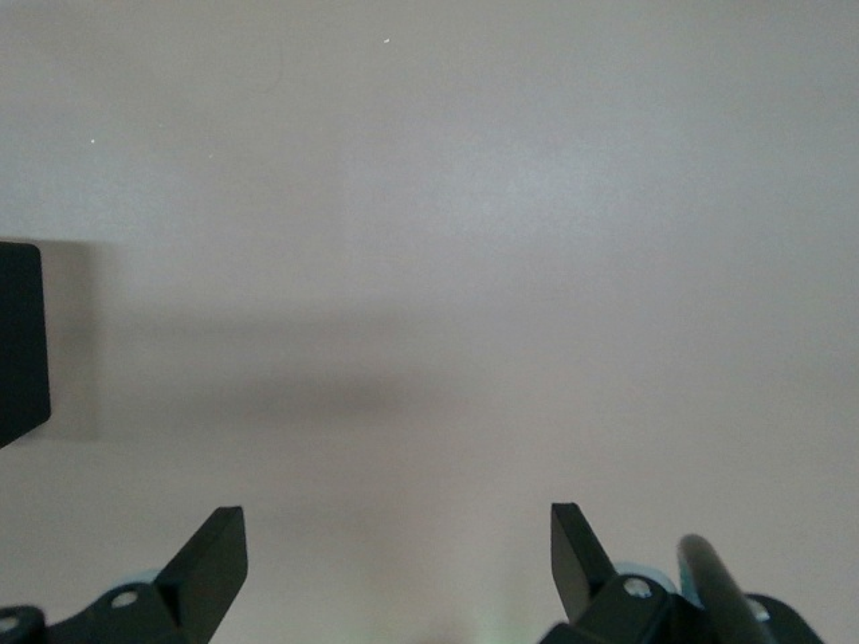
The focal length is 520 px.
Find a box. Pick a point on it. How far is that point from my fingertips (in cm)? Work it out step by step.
Where the fingertips would meet: pixel (398, 513), depth ≈ 16.4 cm
Box: pixel (22, 342), depth ≈ 58.2 cm
Ahead = object depth - fingertip depth = 58.2 - 16.4 = 41.8 cm
Right of the fingertips ≈ -45.4 cm
Down from the fingertips ≈ -3.9 cm
Total distance = sqrt(ahead^2 + right^2 + down^2) = sqrt(41.8^2 + (-45.4)^2 + (-3.9)^2) = 61.8 cm
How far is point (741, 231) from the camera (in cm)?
60.2
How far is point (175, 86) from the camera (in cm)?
58.9
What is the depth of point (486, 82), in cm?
58.1
